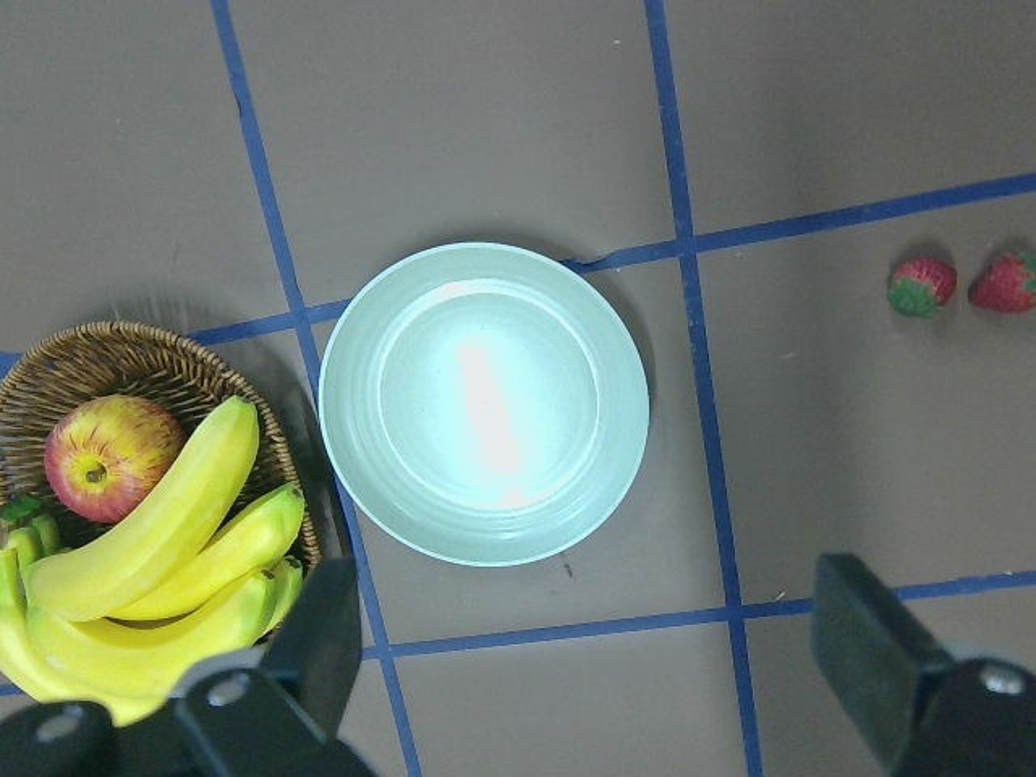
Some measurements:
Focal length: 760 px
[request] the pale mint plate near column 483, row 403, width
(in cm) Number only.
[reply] 19.5
